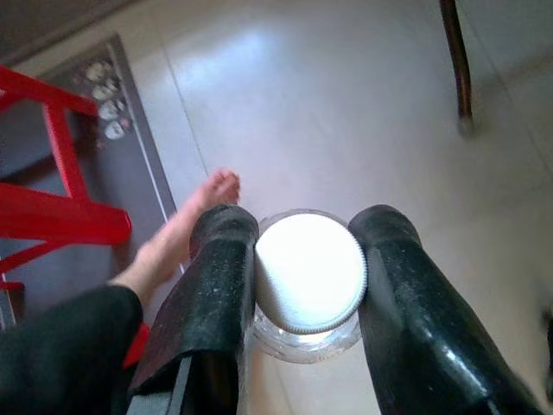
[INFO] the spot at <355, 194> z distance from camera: 65.5 centimetres
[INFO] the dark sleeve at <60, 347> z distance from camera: 32.0 centimetres
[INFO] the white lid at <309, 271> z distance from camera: 8.0 centimetres
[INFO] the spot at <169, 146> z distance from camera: 74.3 centimetres
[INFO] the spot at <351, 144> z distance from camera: 66.7 centimetres
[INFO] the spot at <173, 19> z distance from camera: 79.1 centimetres
